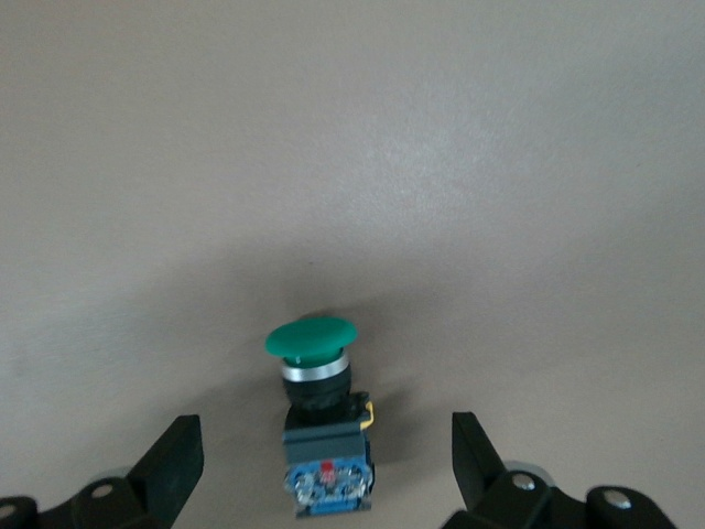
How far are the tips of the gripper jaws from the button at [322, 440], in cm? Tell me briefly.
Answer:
The button at [322, 440] sits 2.7 cm from the gripper's fingertips.
